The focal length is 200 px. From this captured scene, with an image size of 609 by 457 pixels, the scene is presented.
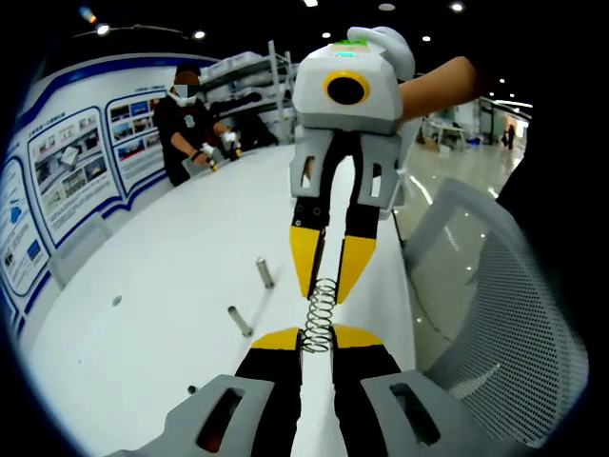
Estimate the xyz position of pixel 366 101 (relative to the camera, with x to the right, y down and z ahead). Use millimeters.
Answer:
(35, -82, 103)

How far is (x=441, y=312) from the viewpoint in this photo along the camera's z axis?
0.740 feet

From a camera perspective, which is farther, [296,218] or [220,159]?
[220,159]

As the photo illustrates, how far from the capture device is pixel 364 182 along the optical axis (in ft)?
0.43

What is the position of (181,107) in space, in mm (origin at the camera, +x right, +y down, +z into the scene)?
(-916, -895, 1007)

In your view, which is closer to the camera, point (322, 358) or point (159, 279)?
point (322, 358)

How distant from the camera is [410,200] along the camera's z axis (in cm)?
102.1

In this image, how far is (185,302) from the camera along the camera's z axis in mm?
298

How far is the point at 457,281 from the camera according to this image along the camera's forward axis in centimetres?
22.2

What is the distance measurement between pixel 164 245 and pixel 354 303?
533mm

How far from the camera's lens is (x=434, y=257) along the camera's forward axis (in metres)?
0.28

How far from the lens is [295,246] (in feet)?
0.44

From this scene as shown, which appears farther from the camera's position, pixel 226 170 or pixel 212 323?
pixel 226 170

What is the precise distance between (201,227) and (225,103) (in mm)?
2216

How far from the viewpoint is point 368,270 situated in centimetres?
32.1

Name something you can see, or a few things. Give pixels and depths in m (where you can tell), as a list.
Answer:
- spring (323,312)
- person (195,125): 1.166 m

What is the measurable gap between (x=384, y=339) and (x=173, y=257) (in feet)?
1.59

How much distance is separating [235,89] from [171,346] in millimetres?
3840
